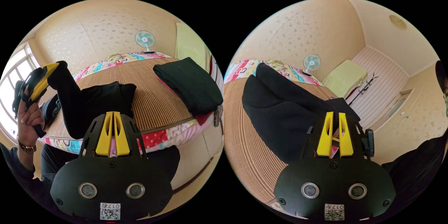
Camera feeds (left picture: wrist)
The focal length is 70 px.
### Can you tell how far point (74, 65) is from the camera?
1174 millimeters

### Depth to point (158, 114), please.
212 millimeters

### How far is it from the bed @ (158, 109) over to point (137, 92)?
137 millimeters

### From where the camera sits, does point (115, 57) lie nearer than the bed @ (158, 109)? Write 1 for yes and 0 for no.
0

